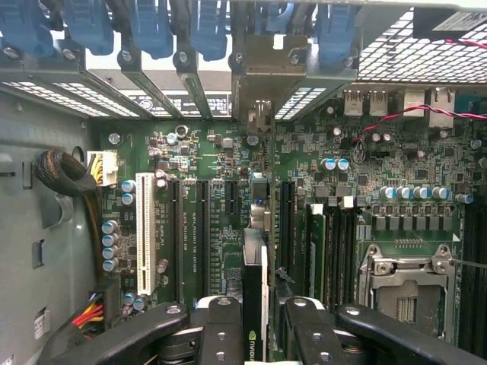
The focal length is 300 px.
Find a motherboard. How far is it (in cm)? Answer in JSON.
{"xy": [355, 207], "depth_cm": 21.0}
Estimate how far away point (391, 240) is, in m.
0.227
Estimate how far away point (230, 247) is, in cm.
22.3
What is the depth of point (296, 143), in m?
0.221
